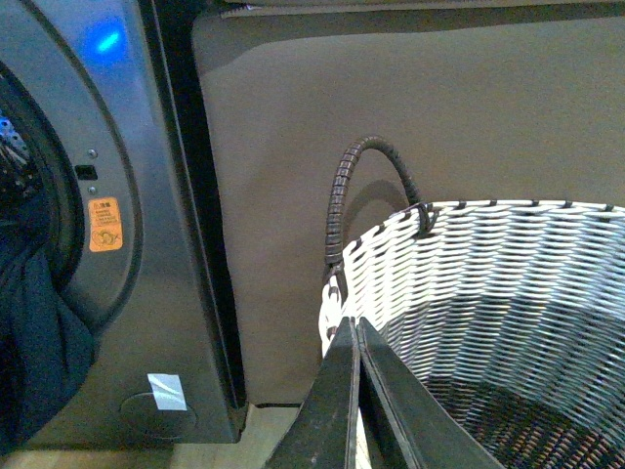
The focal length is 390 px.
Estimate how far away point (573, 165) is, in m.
0.382
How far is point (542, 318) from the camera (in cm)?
46.2
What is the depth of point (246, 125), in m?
0.370
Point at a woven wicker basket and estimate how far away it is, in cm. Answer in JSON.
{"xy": [495, 297], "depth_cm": 45.7}
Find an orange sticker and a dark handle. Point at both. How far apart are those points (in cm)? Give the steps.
Orange sticker: at (104, 217), depth ≈ 40.8 cm
Dark handle: at (374, 142), depth ≈ 31.4 cm
Offset in the image plane ≈ 27.5 cm
Depth offset = 40.8 - 31.4 = 9.4 cm
Straight-line distance = √(offset in the image plane² + depth offset²) = √(27.5² + 9.4²) = 29.1 cm
